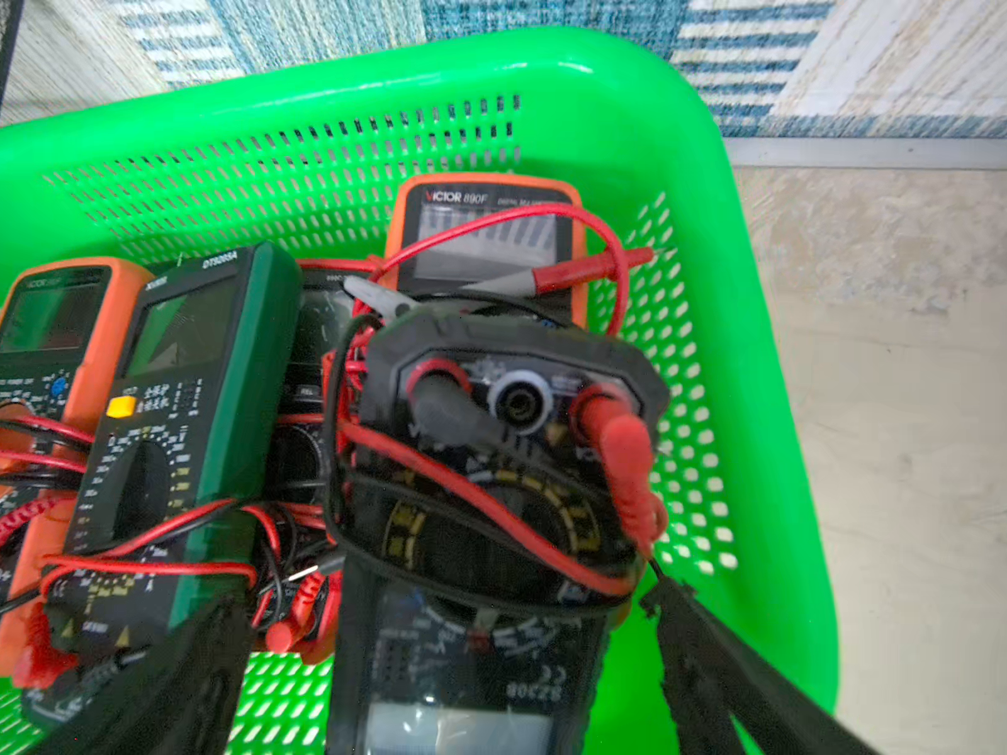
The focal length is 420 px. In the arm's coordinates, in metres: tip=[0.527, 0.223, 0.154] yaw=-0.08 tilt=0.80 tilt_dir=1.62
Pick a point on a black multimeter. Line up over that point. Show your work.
Black multimeter: pixel (469, 544)
Spot straight below the gripper: (451, 616)
Error right in the picture ~ 0.005 m
Error up in the picture ~ 0.015 m
Picture right, in the arm's axes = (cos(yaw), sin(yaw)) = (cos(-0.08), sin(-0.08)) = (0.997, -0.080)
Picture up, in the arm's axes = (-sin(yaw), cos(yaw)) = (0.080, 0.997)
Move = error right * picture right + error up * picture up = 0.005 * (0.997, -0.080) + 0.015 * (0.080, 0.997) = (0.006, 0.015) m
New position = tip + move = (0.527, 0.223) + (0.006, 0.015) = (0.533, 0.238) m
Distance to move = sqrt(0.006**2 + 0.015**2) = 0.016 m
Lined up to begin with (within 0.02 m)? 0.016 < 0.02, so yes
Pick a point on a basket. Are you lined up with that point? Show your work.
Basket: pixel (757, 328)
Spot straight below the gripper: (451, 616)
Error right in the picture ~ 0.093 m
Error up in the picture ~ 0.075 m
Picture right, in the arm's axes = (cos(yaw), sin(yaw)) = (cos(-0.08), sin(-0.08)) = (0.997, -0.080)
Picture up, in the arm's axes = (-sin(yaw), cos(yaw)) = (0.080, 0.997)
Move = error right * picture right + error up * picture up = 0.093 * (0.997, -0.080) + 0.075 * (0.080, 0.997) = (0.099, 0.067) m
New position = tip + move = (0.527, 0.223) + (0.099, 0.067) = (0.626, 0.290) m
Distance to move = sqrt(0.099**2 + 0.067**2) = 0.120 m
Lined up (within 0.02 m)? 0.120 >= 0.02, so no
